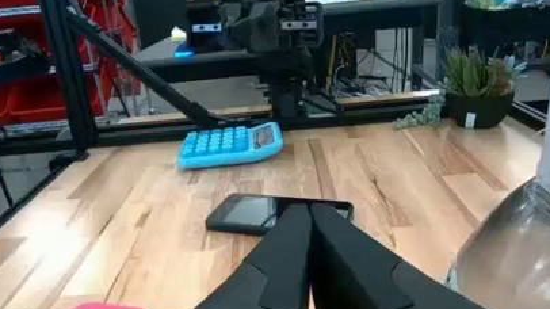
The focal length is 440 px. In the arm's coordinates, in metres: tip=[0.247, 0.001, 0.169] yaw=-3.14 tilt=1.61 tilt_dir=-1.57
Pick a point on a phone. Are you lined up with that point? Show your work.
Phone: pixel (247, 214)
Going straight down, the gripper lands: below the picture
Error right in the picture ≈ -0.052 m
Error up in the picture ≈ 0.344 m
Picture right, in the arm's axes = (cos(yaw), sin(yaw)) = (cos(-3.14), sin(-3.14)) = (-1.000, -0.002)
Picture up, in the arm's axes = (-sin(yaw), cos(yaw)) = (0.002, -1.000)
Move = error right × picture right + error up × picture up = -0.052 × (-1.000, -0.002) + 0.344 × (0.002, -1.000) = (0.053, -0.344) m
New position = tip + move = (0.247, 0.001) + (0.053, -0.344) = (0.300, -0.343) m
Distance to move = √(0.053² + (-0.344)²) = 0.348 m
Lined up (within 0.02 m)? 0.348 ≥ 0.02, so no
